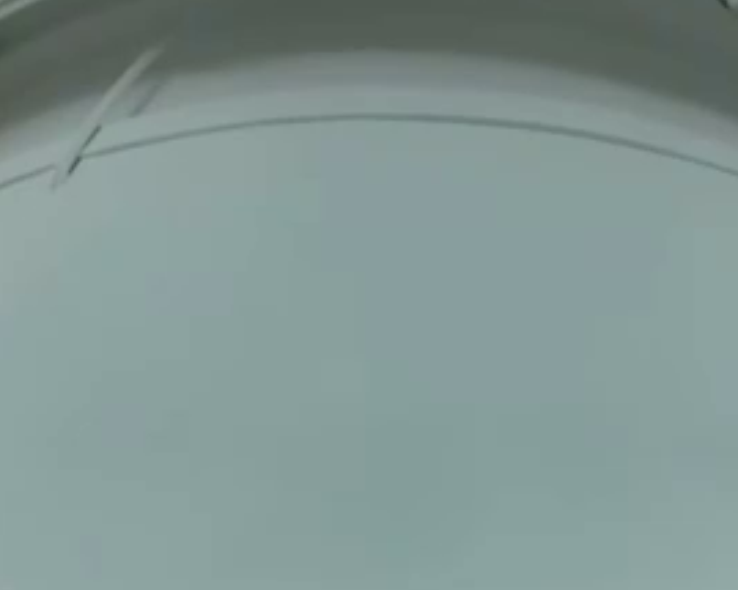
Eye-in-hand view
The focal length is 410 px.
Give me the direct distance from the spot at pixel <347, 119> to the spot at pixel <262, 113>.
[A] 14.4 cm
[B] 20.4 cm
B
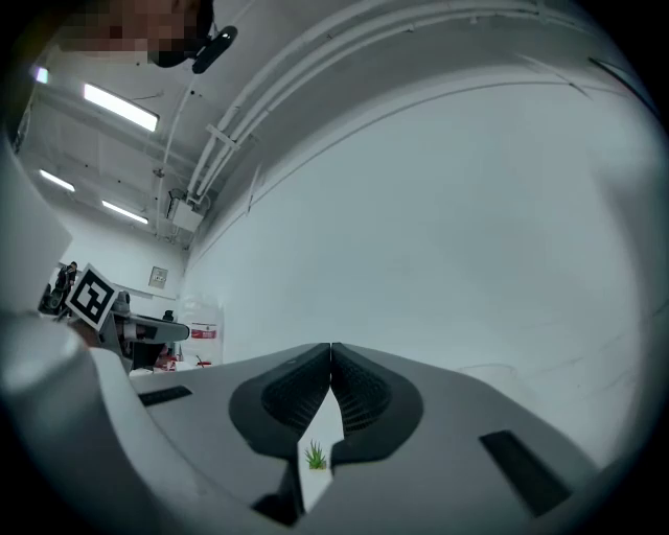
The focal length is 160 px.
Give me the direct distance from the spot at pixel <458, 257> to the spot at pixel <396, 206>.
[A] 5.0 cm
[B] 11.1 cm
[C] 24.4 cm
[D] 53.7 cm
C
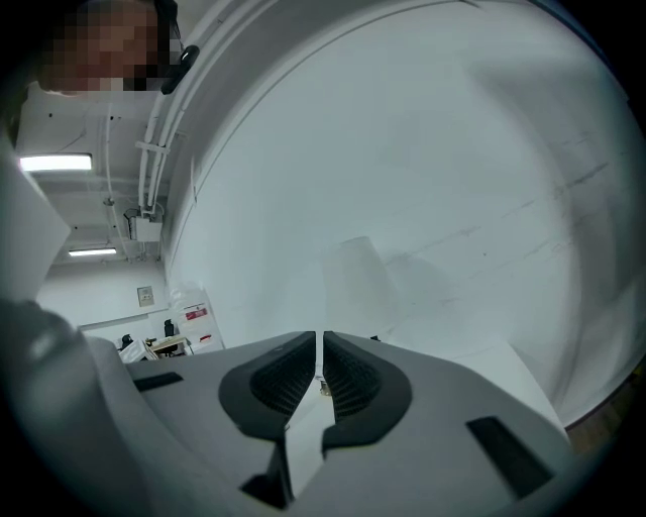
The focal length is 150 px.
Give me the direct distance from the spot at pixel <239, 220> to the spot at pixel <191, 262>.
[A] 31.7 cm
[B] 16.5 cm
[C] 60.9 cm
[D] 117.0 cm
D
